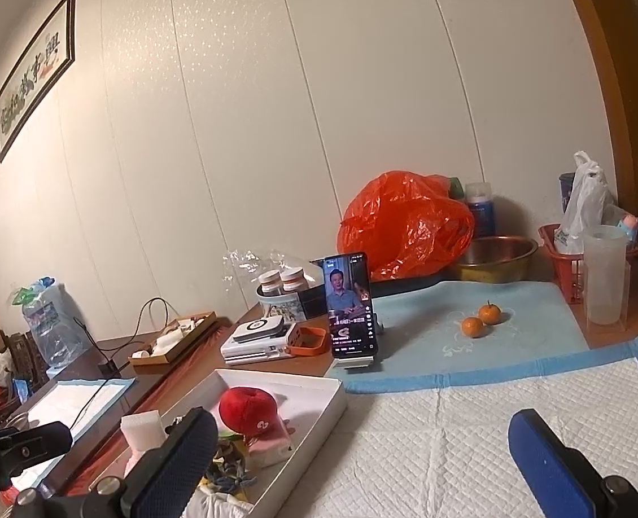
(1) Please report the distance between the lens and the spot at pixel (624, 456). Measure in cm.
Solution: 18.8 cm
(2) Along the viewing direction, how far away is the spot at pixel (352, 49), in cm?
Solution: 80.2 cm
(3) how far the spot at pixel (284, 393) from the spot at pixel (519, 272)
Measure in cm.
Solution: 47.5 cm
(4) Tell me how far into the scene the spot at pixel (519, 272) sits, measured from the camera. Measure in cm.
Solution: 58.0 cm
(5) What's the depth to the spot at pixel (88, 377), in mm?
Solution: 1027 mm
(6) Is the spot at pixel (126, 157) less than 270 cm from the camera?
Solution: Yes
